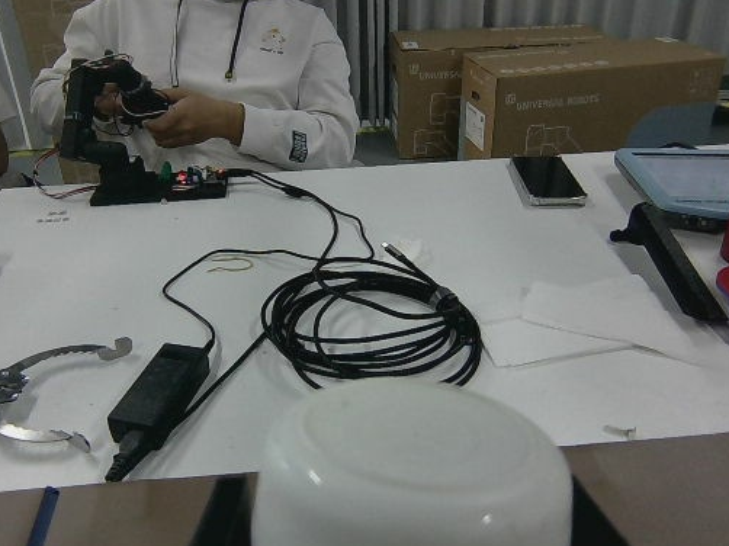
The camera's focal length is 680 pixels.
<question>Next: point [606, 58] or point [340, 190], which is closer to the camera?
a: point [340, 190] b: point [606, 58]</question>
<answer>a</answer>
<question>What is the depth value of point [439, 105]?
a: 2.87 m b: 6.23 m</question>
<answer>a</answer>
<question>Compare point [655, 25] with point [39, 50]: which one is closer to the camera?
a: point [655, 25] b: point [39, 50]</question>
<answer>b</answer>
<question>what is distance of point [401, 249] to the camera
a: 0.84 m b: 1.47 m</question>
<answer>a</answer>
<question>Estimate the real-world distance between point [340, 190] and point [39, 50].
a: 2.05 m b: 4.27 m</question>
<answer>a</answer>
<question>From this vantage point, how far off is point [681, 336]?
a: 0.68 m b: 0.33 m c: 1.38 m d: 2.81 m</question>
<answer>a</answer>
